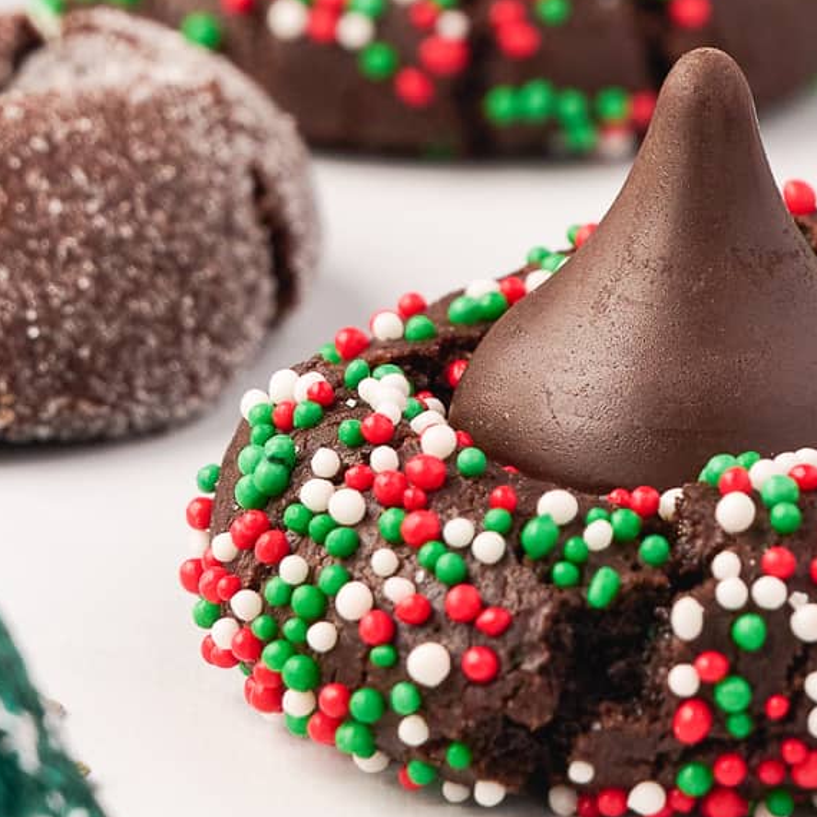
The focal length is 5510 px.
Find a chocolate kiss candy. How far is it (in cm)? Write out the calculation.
Position in the image: (684, 317)
Endpoints: (529, 473), (787, 214)
Size in the image = √((787 - 529)² + (473 - 214)²) = 366 px
True size ≈ 1.8 cm
Depth = focal length × true size / size in the image = 5510 × 1.8 / 366 = 27.1 cm
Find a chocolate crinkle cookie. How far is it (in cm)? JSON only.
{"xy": [717, 512], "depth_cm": 26.3}
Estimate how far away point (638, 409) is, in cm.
26.8
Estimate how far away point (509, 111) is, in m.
0.335
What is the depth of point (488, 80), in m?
0.335
